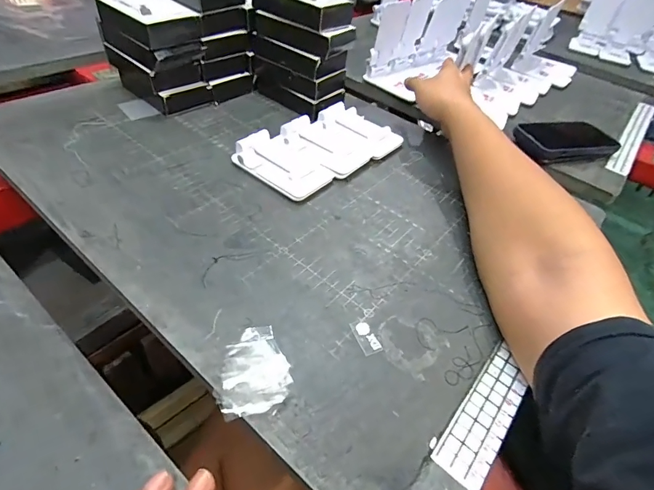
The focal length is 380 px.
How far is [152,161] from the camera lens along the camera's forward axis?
16.86 inches

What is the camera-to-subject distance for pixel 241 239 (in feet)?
1.178

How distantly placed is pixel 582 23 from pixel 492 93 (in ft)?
1.757

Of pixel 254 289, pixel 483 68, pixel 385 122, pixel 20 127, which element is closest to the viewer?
pixel 254 289

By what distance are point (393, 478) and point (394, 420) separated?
0.035 m

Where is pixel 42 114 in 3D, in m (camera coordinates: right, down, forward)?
(-0.351, -0.161, 0.467)

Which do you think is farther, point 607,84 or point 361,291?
point 607,84

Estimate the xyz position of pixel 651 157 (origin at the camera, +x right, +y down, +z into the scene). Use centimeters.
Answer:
(52.1, -14.1, 60.9)

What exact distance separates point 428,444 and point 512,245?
16.7cm

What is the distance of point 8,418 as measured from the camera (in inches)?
9.14

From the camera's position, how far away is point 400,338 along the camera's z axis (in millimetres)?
302

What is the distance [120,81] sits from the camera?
542 millimetres

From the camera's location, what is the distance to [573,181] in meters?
0.520

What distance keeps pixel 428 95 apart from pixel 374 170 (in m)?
0.113

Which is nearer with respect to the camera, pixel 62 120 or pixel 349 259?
pixel 349 259

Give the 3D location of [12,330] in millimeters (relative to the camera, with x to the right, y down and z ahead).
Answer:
(-225, 61, 271)

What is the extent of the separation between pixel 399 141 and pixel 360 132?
54 mm

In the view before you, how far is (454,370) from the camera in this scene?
288 mm

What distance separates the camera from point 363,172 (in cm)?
45.7

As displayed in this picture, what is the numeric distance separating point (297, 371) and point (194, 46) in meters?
0.425

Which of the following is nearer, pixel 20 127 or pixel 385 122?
pixel 20 127

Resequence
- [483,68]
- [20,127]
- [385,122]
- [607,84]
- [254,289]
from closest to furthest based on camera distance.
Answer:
[254,289]
[20,127]
[385,122]
[483,68]
[607,84]

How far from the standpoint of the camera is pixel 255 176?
1.370 ft
